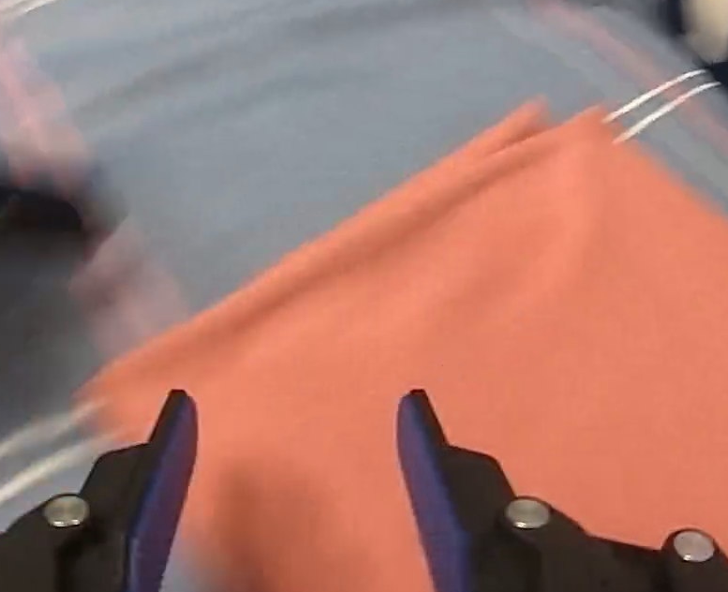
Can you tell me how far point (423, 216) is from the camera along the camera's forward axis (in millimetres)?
210

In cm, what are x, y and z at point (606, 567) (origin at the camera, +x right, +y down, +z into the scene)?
(3.8, 4.2, 7.6)

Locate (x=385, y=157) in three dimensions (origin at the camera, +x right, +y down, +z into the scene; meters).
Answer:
(0.010, -0.057, 0.236)

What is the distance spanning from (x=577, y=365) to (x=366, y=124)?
0.447 feet

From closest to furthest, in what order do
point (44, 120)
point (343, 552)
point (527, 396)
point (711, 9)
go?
point (343, 552) → point (527, 396) → point (44, 120) → point (711, 9)

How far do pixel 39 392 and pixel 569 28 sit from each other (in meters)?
0.360

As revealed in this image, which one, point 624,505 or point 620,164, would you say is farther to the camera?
point 620,164

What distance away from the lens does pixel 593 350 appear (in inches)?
7.55

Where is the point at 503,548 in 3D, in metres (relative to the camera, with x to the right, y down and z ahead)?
(0.021, 0.037, 0.078)

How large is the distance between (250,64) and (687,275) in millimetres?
225

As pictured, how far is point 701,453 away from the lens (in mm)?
177

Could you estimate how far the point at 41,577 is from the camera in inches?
2.40

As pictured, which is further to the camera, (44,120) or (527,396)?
(44,120)

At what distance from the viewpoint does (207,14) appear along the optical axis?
0.289 metres

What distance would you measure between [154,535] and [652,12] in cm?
50.7

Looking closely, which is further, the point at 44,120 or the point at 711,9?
the point at 711,9

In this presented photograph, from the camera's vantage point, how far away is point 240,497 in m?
0.147

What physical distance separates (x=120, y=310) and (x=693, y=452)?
205 mm

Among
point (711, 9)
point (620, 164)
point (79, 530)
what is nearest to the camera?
point (79, 530)

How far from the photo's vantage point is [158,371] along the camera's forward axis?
0.162 metres

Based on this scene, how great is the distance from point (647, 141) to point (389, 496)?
236 millimetres

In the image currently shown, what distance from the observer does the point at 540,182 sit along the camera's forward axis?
9.09 inches

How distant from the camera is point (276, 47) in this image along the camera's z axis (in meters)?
0.272
